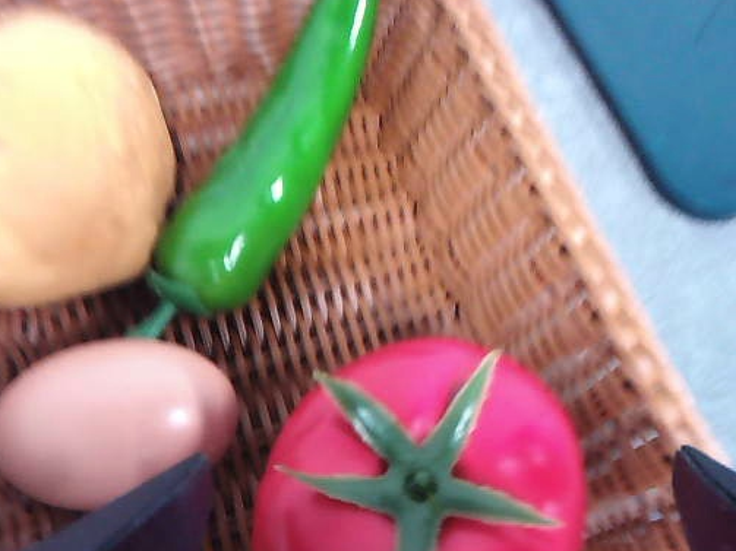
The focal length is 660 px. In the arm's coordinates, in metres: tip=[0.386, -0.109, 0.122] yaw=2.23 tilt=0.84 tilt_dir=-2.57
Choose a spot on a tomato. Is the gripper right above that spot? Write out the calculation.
Tomato: at (422, 507)
Spot straight below the gripper: (444, 487)
Error right in the picture ≈ -0.004 m
Error up in the picture ≈ -0.004 m
Picture right, in the arm's axes = (cos(yaw), sin(yaw)) = (cos(2.23), sin(2.23)) = (-0.612, 0.790)
Picture up, in the arm's axes = (-sin(yaw), cos(yaw)) = (-0.790, -0.612)
Move = error right × picture right + error up × picture up = -0.004 × (-0.612, 0.790) + (-0.004) × (-0.790, -0.612) = (0.006, -0.001) m
Target = tip + move = (0.386, -0.109) + (0.006, -0.001) = (0.392, -0.110) m
Distance to move = √(0.006² + (-0.001)²) = 0.006 m
Lined up (within 0.02 m)? 0.006 < 0.02, so yes
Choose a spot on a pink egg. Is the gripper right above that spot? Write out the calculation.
Pink egg: at (106, 417)
Spot straight below the gripper: (444, 487)
Error right in the picture ≈ -0.081 m
Error up in the picture ≈ 0.022 m
Picture right, in the arm's axes = (cos(yaw), sin(yaw)) = (cos(2.23), sin(2.23)) = (-0.612, 0.790)
Picture up, in the arm's axes = (-sin(yaw), cos(yaw)) = (-0.790, -0.612)
Move = error right × picture right + error up × picture up = -0.081 × (-0.612, 0.790) + 0.022 × (-0.790, -0.612) = (0.032, -0.077) m
Target = tip + move = (0.386, -0.109) + (0.032, -0.077) = (0.418, -0.186) m
Distance to move = √(0.032² + (-0.077)²) = 0.083 m
Lined up (within 0.02 m)? 0.083 ≥ 0.02, so no
